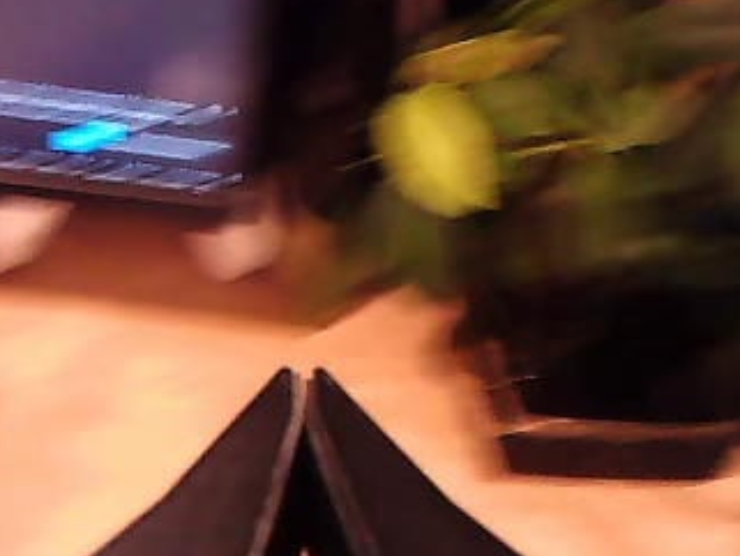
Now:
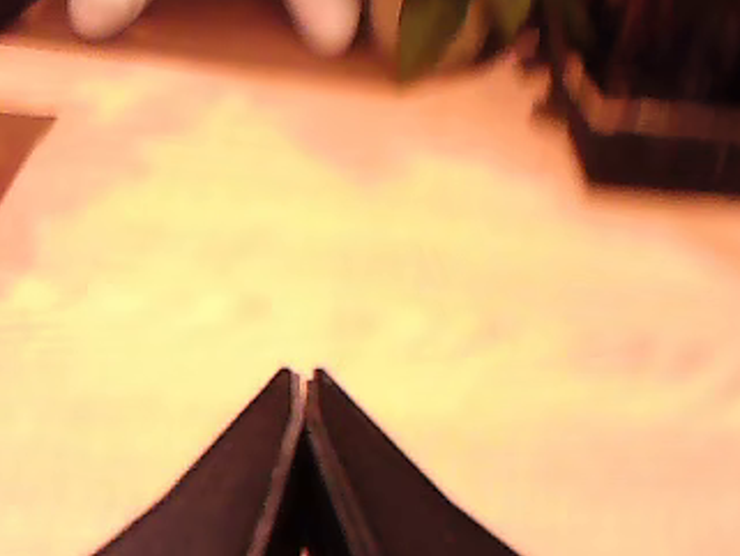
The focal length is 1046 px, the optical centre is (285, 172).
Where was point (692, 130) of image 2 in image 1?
[586, 431]
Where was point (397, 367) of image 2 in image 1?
out of view
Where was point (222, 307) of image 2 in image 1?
out of view
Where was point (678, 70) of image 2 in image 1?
[566, 327]
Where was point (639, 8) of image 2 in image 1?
[532, 284]
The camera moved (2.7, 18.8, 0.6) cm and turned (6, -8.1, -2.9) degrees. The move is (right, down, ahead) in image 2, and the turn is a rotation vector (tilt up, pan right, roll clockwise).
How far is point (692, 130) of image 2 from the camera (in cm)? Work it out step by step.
In image 1: (586, 431)
Lens distortion: small
Corrected for the turn = (586, 431) rotated by (-6, 8.1, 2.9) degrees = (750, 589)
Disparity in y = 589 - 130 = 459 px
Pixels from centre = 589 - 172 = 417 px
Depth = (focal length * move down - pixels from centre * move ahead) / disparity = (1046 * 18.8 - 417 * 0.6) / 459 = (19664.8 - 250.2) / 459 = 19414.6 / 459 = 42.3 cm
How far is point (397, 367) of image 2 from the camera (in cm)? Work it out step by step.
In image 1: out of view, so can't triangulate
Depth by eye: about 35.2 cm
